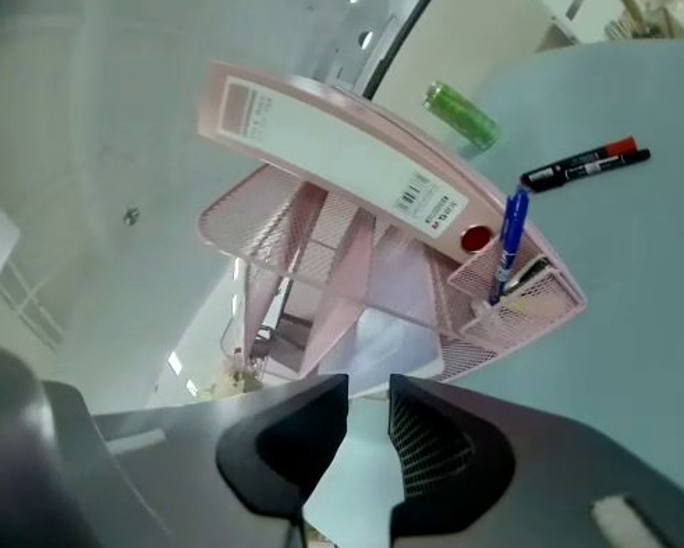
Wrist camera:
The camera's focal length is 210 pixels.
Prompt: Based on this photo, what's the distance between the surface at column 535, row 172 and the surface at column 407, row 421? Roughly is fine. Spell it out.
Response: thirty centimetres

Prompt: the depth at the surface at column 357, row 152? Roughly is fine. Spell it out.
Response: thirteen centimetres

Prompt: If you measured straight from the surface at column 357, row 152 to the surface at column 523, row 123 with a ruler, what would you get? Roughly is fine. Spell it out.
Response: thirty-seven centimetres

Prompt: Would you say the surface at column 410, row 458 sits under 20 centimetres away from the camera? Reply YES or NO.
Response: YES

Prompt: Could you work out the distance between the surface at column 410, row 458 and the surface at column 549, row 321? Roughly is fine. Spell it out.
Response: sixteen centimetres

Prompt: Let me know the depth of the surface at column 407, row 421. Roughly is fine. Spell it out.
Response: nine centimetres

